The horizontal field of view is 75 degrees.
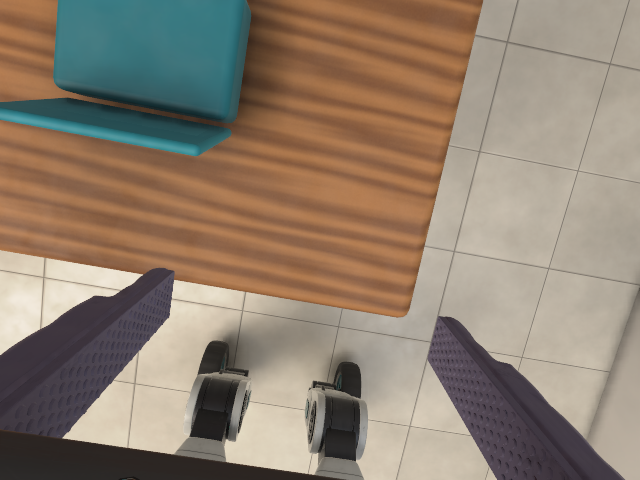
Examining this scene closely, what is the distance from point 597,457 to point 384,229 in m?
0.301

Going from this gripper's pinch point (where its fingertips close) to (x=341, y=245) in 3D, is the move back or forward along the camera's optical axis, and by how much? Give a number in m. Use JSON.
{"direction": "forward", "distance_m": 0.202}

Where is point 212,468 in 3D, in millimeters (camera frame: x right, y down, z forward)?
(-18, 38, 69)

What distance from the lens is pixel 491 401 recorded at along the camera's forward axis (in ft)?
0.465

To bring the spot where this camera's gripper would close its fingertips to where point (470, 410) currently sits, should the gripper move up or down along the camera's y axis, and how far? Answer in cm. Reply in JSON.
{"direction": "down", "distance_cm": 2.7}

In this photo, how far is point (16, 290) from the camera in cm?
125.6

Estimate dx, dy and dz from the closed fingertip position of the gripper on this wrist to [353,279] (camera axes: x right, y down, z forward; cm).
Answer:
(4.1, 0.2, 20.9)

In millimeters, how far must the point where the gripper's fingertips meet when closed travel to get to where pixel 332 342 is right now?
1144

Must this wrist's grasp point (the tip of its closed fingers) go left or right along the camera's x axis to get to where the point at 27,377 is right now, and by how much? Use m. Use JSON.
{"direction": "left", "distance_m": 0.062}

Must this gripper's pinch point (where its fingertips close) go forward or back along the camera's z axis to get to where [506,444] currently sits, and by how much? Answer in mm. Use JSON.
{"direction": "back", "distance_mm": 75}

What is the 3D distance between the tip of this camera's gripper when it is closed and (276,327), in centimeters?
112.5

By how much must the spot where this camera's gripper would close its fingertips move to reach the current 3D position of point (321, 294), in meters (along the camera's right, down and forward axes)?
(0.009, 0.017, 0.212)

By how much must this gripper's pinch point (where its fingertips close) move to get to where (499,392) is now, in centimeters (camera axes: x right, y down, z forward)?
(6.7, 1.4, -6.6)

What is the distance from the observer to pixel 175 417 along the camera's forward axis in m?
1.350

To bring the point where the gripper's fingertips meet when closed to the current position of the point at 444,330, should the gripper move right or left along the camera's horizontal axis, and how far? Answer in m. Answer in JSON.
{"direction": "right", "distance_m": 0.065}

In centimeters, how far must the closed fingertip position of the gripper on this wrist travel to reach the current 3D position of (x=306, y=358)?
116.6

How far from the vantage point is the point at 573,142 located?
3.963ft

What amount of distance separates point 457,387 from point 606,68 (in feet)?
4.462

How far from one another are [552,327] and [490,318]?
20.3cm

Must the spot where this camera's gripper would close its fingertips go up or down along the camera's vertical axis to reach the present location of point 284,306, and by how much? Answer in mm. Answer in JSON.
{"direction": "down", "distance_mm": 167}
